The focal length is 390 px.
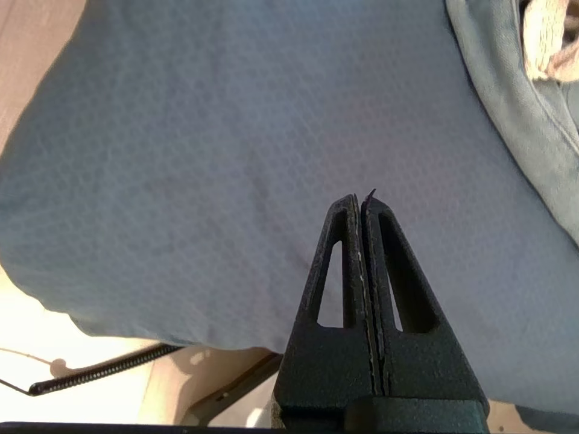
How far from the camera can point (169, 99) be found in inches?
8.78

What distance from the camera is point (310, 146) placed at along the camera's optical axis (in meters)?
0.242

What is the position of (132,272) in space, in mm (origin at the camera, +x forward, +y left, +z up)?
(242, 92, -33)

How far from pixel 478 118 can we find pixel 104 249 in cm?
26.1

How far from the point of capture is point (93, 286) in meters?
0.246

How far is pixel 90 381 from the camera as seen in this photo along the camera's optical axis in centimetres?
77.7

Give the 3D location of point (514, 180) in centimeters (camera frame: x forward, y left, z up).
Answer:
(28.5, -17.2, 2.8)

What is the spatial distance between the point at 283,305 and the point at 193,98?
0.468 feet

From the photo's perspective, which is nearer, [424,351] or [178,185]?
[424,351]

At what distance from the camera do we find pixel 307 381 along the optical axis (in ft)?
0.233

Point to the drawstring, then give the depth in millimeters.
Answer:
(577, 36), 260 millimeters

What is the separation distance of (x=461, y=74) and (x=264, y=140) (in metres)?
0.149

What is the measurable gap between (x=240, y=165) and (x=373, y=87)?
10.0 cm

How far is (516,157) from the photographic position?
278 mm

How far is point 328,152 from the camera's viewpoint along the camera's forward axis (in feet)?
0.801

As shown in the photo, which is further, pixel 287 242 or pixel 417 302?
pixel 287 242

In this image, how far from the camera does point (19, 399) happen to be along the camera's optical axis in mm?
753

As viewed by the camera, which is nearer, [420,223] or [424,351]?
[424,351]
